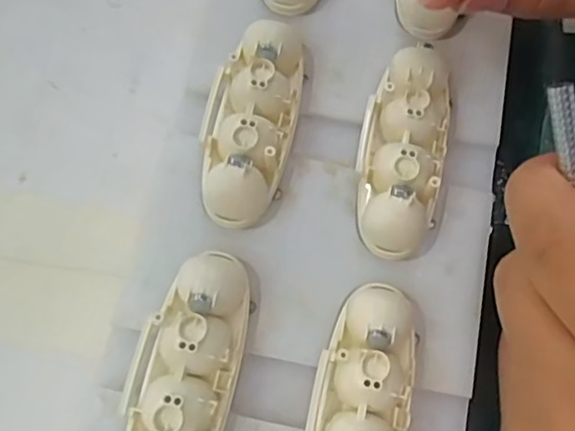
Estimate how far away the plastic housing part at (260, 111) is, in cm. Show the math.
Edge pixels: (273, 19), (226, 227)
Real size ≈ 6.3 cm
Size in the image = √((273 − 226)² + (227 − 19)²) = 213 px
Focal length ≈ 600 px
Depth = focal length × real size / size in the image = 600 × 6.3 / 213 = 17.7 cm
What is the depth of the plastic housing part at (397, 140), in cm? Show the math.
Edge pixels: (416, 45), (387, 260)
Real size ≈ 6.4 cm
Size in the image = √((416 − 387)² + (260 − 45)²) = 217 px
Depth = focal length × real size / size in the image = 600 × 6.4 / 217 = 17.7 cm
